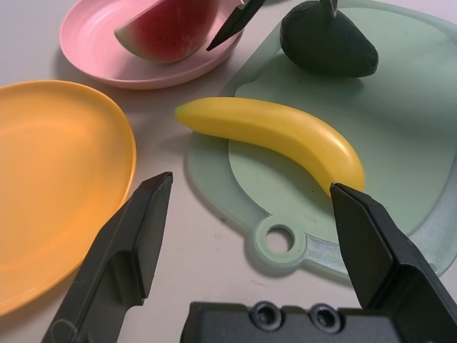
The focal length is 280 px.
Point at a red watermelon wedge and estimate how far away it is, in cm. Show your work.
Pixel: (172, 28)
Endpoints: (115, 31), (208, 31)
Size in the image = 208 - 115 = 93 px
True size ≈ 9.0 cm
Distance from the camera = focal length * true size / size in the image = 280 * 9.0 / 93 = 27.1 cm
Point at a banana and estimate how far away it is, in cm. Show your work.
Pixel: (283, 128)
Endpoints: (202, 98), (364, 176)
Size in the image = sqrt((364 - 202)^2 + (176 - 98)^2) = 180 px
True size ≈ 13.0 cm
Distance from the camera = focal length * true size / size in the image = 280 * 13.0 / 180 = 20.2 cm
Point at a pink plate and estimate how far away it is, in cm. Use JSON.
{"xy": [89, 44], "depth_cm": 30.7}
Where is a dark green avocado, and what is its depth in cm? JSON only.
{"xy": [324, 46], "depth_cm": 24.7}
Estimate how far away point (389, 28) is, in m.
0.316
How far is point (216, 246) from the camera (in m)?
0.195
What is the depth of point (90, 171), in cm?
22.6
